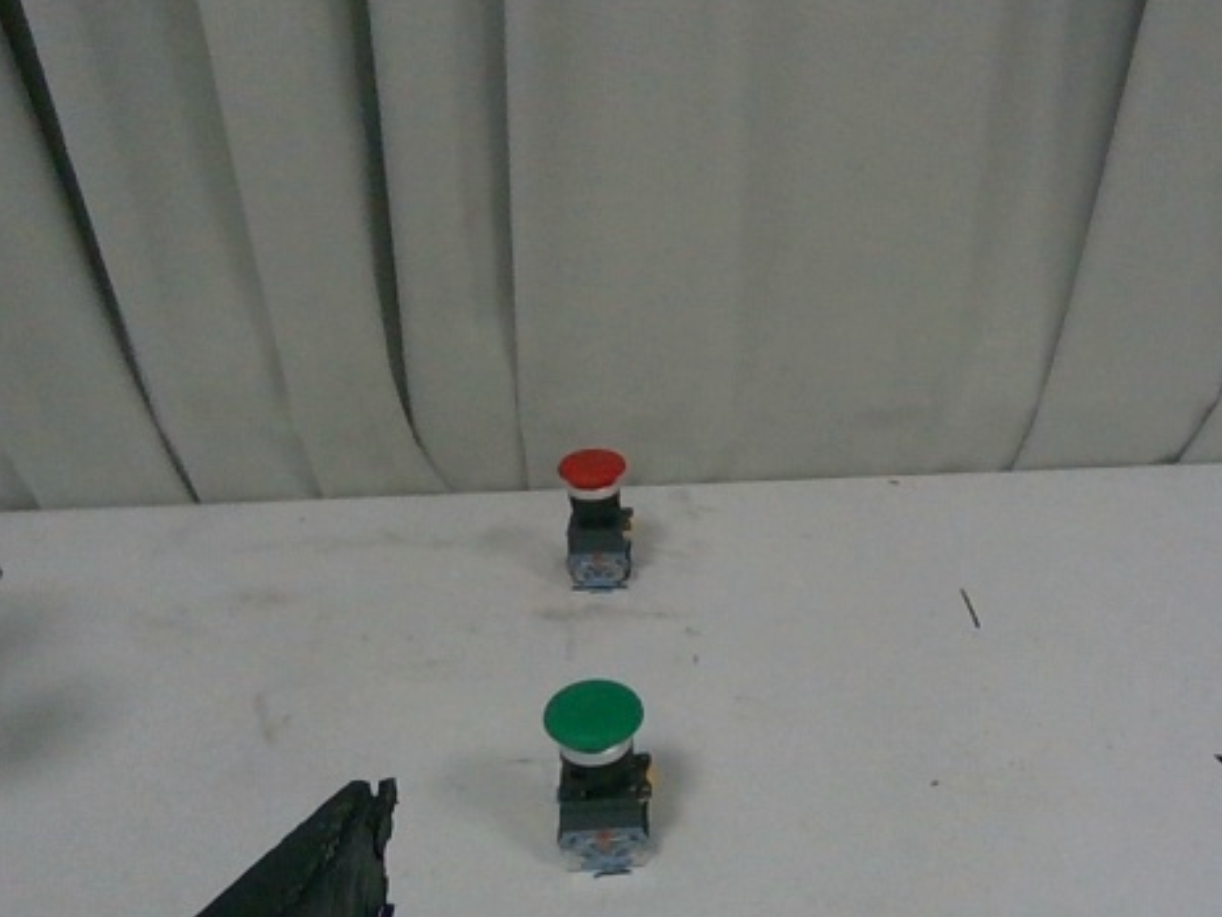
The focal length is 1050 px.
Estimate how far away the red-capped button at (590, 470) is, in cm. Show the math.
Real span ≈ 3.7 cm
Endpoints: (558, 470), (624, 470)
Span in the image = 624 - 558 = 66 px
Depth = focal length · real span / span in the image = 1050 · 3.7 / 66 = 58.9 cm
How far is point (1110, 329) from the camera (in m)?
0.641
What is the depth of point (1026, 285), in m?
0.630
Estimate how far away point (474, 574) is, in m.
0.629
